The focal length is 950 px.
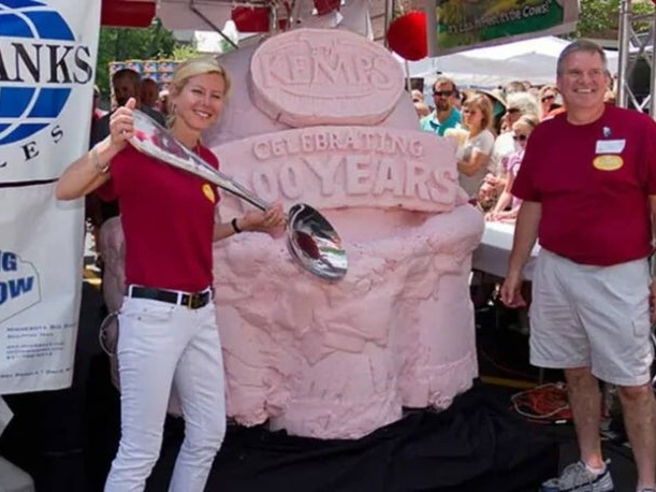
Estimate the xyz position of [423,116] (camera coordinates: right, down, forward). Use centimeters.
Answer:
(94, -128, 937)

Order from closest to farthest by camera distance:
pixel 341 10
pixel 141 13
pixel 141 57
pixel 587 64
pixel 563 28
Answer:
1. pixel 587 64
2. pixel 563 28
3. pixel 341 10
4. pixel 141 13
5. pixel 141 57

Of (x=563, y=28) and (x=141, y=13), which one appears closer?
(x=563, y=28)

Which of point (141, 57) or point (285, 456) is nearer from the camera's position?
point (285, 456)

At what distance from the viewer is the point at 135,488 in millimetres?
2925

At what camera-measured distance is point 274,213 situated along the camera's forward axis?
10.5ft

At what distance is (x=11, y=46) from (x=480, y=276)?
4555 mm

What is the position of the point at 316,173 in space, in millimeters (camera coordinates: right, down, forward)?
(-50, -307, 4008)

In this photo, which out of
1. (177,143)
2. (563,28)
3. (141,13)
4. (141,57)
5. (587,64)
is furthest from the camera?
(141,57)

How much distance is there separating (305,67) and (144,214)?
155 cm

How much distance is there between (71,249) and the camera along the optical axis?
11.2 feet

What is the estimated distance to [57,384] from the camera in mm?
3421

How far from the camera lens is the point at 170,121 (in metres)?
3.14

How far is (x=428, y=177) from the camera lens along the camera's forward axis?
4.21 m

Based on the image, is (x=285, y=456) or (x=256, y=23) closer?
(x=285, y=456)

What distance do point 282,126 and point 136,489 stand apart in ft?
5.89

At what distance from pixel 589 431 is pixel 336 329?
1.14 m

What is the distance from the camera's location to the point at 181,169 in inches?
112

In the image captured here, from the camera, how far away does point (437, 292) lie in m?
4.22

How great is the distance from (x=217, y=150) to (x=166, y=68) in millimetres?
12039

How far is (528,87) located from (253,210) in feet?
27.7

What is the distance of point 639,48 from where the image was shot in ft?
16.3

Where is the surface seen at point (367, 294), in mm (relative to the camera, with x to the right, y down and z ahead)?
(164, 202, 3914)
